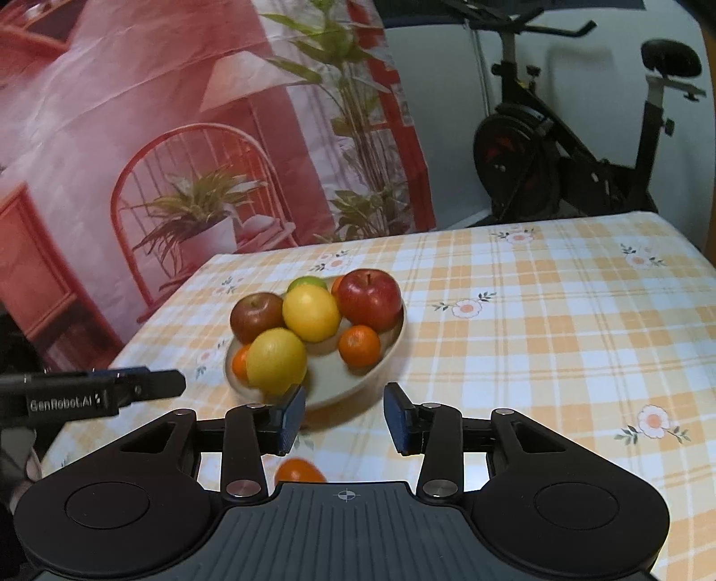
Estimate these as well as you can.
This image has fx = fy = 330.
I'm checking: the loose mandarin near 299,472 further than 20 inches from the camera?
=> no
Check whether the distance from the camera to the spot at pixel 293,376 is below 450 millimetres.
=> yes
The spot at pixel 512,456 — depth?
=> 6.3 centimetres.
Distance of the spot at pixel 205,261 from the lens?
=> Around 74.2 centimetres.
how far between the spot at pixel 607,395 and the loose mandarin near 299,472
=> That's roughly 23.6 centimetres.
